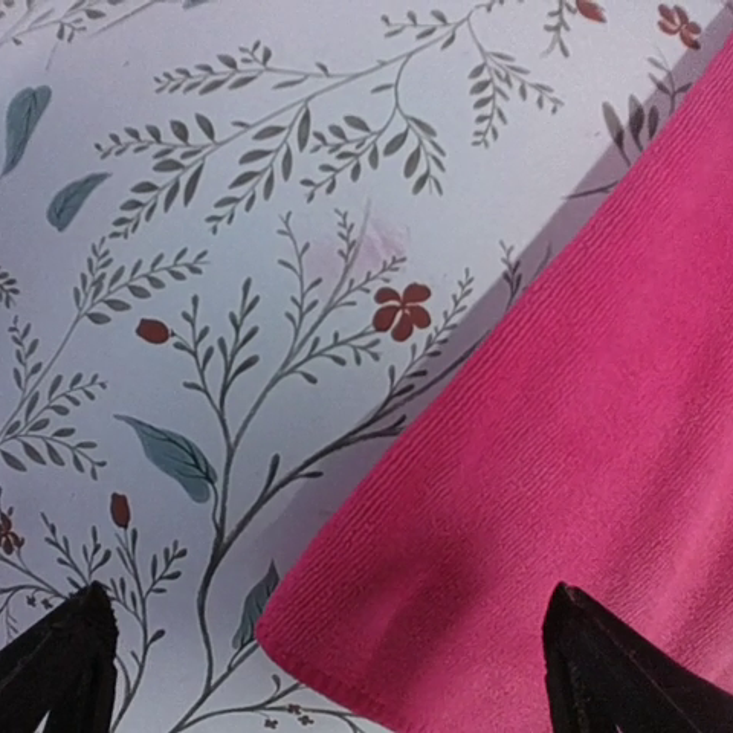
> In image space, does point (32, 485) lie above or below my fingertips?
above
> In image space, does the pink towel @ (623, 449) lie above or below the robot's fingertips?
above
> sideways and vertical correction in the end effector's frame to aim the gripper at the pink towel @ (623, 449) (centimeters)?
right by 6.7, up by 2.3
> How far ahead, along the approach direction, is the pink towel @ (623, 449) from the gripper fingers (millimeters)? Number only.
24
